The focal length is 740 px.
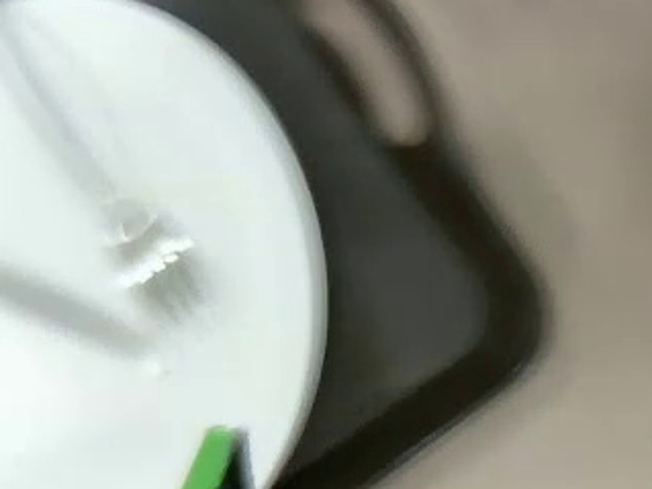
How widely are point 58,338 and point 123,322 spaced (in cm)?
3.2

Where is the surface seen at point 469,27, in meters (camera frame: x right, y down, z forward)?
(0.060, -0.094, 0.309)

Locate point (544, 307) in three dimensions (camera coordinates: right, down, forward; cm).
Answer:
(9.2, 2.7, 30.4)

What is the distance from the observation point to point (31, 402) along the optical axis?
30.2cm

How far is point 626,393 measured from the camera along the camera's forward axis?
11.86 inches

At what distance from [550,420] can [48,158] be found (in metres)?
0.243

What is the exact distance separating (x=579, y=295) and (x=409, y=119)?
0.104m

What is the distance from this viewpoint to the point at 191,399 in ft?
0.972

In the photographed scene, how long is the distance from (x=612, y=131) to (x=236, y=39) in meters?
0.169

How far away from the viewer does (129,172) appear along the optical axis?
299 mm

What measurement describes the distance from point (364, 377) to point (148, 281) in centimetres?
9.8

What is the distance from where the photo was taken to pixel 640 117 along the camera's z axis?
0.303 meters

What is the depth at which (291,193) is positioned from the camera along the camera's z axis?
0.949 feet

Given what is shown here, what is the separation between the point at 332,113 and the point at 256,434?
0.136 metres

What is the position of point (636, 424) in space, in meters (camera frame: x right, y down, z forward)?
(0.135, 0.081, 0.301)

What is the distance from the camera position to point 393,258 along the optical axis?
30.7 centimetres

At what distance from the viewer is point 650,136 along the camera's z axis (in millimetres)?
302

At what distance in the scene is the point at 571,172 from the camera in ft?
0.999
